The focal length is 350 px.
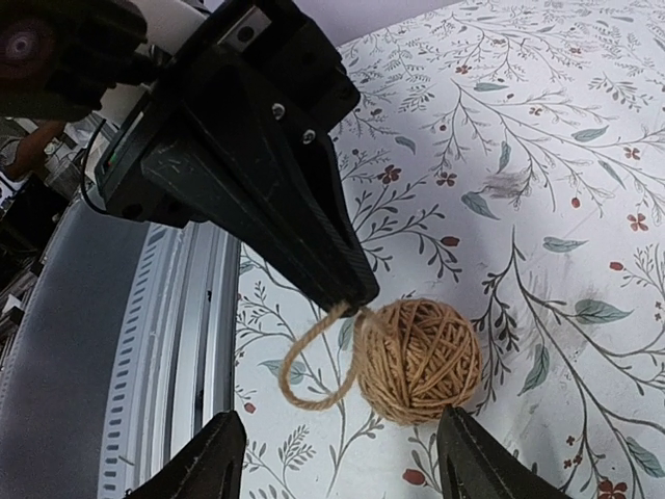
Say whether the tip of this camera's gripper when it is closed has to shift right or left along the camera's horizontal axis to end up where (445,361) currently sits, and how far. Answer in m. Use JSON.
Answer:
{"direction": "right", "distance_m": 0.039}

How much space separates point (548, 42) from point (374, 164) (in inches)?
9.97

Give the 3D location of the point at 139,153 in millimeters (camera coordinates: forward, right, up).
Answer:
(101, -63, 31)

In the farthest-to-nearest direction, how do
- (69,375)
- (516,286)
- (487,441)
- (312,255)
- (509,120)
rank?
(69,375), (509,120), (516,286), (312,255), (487,441)

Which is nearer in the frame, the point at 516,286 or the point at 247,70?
the point at 247,70

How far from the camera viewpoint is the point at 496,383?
0.147 meters

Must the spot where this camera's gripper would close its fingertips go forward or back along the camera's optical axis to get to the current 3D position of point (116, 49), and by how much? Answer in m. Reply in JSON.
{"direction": "back", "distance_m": 0.029}

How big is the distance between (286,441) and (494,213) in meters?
0.180

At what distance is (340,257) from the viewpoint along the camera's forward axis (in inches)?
3.63

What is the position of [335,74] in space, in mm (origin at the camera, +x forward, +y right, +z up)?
(128, 0, 68)

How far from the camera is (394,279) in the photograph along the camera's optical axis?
0.206 metres

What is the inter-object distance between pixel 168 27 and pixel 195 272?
230mm

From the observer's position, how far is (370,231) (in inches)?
9.33

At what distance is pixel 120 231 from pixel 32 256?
10.239ft

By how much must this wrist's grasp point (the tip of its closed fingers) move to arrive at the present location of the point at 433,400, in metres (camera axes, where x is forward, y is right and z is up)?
(0.028, 0.036, -0.005)

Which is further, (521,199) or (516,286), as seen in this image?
(521,199)

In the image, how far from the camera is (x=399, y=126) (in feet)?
0.973

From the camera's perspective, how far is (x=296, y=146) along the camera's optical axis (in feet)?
0.404

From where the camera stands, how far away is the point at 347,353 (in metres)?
0.190

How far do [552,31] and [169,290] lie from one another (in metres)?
0.490

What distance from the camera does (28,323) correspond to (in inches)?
16.73

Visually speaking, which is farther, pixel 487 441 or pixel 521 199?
pixel 521 199

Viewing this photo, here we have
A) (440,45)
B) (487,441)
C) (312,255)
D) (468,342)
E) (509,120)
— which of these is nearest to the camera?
(487,441)

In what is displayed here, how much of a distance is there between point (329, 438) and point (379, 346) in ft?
0.239

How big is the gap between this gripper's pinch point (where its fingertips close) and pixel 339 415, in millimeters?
84

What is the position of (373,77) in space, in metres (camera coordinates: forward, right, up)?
(0.377, 0.046, 0.197)

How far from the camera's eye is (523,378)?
14.1cm
